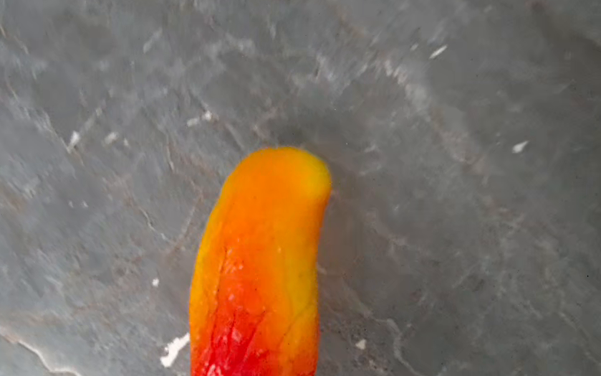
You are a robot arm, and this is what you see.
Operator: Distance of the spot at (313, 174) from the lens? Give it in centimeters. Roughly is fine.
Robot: Approx. 14 centimeters.
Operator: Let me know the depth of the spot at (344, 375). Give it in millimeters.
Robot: Approx. 149 millimeters.
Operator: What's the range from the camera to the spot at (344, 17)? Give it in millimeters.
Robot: Approx. 173 millimeters.
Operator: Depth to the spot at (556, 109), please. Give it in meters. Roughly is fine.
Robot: Approx. 0.17 meters.
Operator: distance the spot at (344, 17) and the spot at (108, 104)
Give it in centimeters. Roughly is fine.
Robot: Approx. 8 centimeters.
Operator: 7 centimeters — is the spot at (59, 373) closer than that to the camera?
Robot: No.
